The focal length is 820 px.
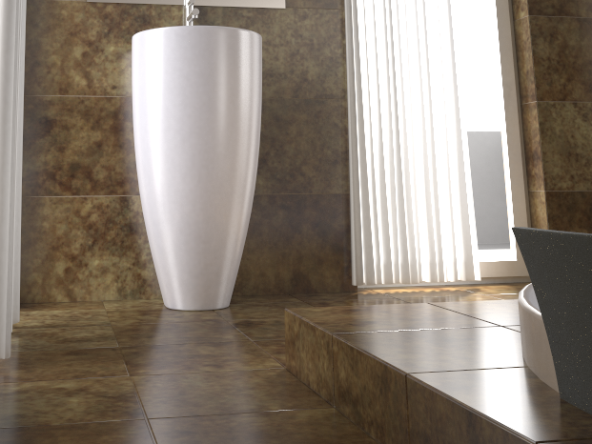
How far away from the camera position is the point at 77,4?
2.92 m

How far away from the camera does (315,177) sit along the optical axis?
3.20 metres

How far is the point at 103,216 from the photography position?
9.80 ft

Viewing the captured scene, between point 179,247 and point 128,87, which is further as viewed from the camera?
point 128,87

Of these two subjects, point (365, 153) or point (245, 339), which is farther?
point (365, 153)

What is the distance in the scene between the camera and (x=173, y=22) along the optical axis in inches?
119

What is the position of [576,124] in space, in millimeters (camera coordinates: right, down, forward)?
(1145, -403, 3490)

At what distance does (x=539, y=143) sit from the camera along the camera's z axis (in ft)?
11.3

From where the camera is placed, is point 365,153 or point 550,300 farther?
point 365,153

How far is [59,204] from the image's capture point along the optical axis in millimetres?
2945

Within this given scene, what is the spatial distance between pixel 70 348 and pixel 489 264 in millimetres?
1909

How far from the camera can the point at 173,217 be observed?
2.69 m

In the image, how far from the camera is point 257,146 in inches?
111

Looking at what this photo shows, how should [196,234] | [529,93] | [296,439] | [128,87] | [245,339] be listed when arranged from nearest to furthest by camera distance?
1. [296,439]
2. [245,339]
3. [196,234]
4. [128,87]
5. [529,93]

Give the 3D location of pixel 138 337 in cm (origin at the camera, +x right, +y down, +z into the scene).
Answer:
(-42, 30, 229)

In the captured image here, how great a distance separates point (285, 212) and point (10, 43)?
1495 millimetres

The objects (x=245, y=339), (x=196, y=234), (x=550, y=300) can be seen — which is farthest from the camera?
(x=196, y=234)

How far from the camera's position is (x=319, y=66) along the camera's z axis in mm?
3186

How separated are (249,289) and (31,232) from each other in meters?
0.80

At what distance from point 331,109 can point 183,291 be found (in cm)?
93

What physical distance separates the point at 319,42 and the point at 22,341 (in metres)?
1.59

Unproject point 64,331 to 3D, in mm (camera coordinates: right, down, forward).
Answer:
(-641, 295, 2386)

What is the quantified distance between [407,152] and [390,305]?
4.46 ft
